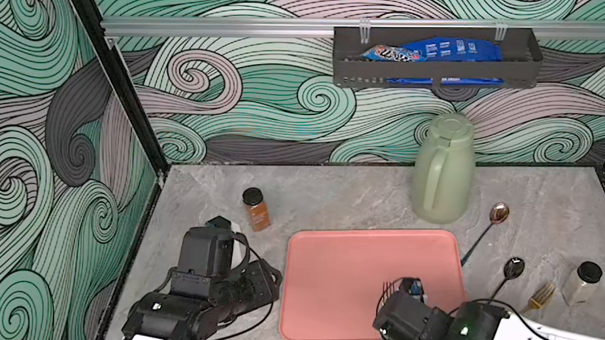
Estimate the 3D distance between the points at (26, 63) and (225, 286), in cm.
53.3
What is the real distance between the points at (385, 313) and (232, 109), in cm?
75.0
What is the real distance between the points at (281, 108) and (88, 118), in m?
0.410
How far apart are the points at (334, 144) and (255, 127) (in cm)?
20.5
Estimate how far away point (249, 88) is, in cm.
110.6
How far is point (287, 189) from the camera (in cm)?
119.6
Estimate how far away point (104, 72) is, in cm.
102.5
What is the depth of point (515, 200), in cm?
117.4
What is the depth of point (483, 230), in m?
1.108
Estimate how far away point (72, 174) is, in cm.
91.1
